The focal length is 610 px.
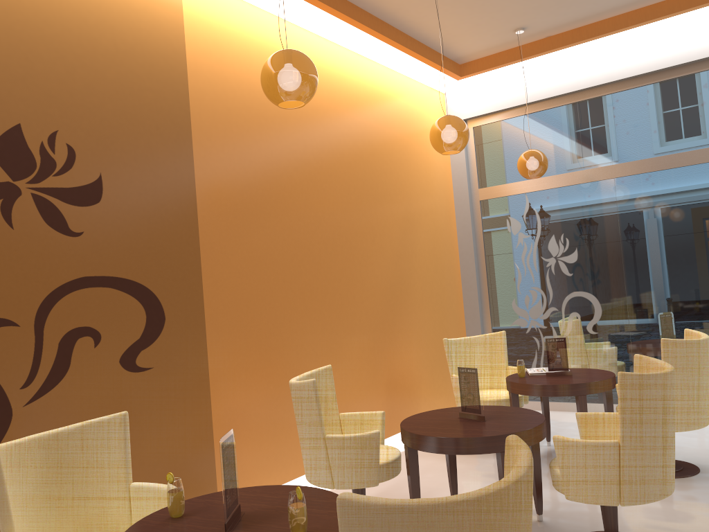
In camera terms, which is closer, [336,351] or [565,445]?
[565,445]

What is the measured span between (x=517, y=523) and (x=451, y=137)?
3.31 m

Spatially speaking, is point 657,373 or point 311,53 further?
point 311,53

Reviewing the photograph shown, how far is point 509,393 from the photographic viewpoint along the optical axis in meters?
5.10

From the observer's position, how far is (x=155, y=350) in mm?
3883

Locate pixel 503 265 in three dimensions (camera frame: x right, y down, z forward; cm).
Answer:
(177, 0, 727)

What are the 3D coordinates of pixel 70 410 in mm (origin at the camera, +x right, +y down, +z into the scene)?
(-1574, 801, 3408)

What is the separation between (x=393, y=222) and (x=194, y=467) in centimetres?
326

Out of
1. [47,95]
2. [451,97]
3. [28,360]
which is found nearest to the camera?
[28,360]

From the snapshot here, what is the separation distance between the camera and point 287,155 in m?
5.09

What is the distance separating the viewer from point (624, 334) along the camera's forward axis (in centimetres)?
650

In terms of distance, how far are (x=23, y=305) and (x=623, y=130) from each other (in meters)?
5.84

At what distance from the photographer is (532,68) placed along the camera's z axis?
6.94 m

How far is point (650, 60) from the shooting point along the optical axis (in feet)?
20.5

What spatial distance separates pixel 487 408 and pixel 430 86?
4.47 meters

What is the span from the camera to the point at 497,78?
7.19m

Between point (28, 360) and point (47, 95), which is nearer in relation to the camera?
point (28, 360)

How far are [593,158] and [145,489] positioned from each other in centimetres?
563

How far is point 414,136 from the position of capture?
6.88 metres

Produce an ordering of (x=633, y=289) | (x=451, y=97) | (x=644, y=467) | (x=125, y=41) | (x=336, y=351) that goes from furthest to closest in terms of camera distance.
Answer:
(x=451, y=97)
(x=633, y=289)
(x=336, y=351)
(x=125, y=41)
(x=644, y=467)

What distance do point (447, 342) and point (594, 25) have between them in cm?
349

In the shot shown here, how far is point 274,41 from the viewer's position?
5.09 meters

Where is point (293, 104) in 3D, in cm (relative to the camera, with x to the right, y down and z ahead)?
(-32, -86, 328)
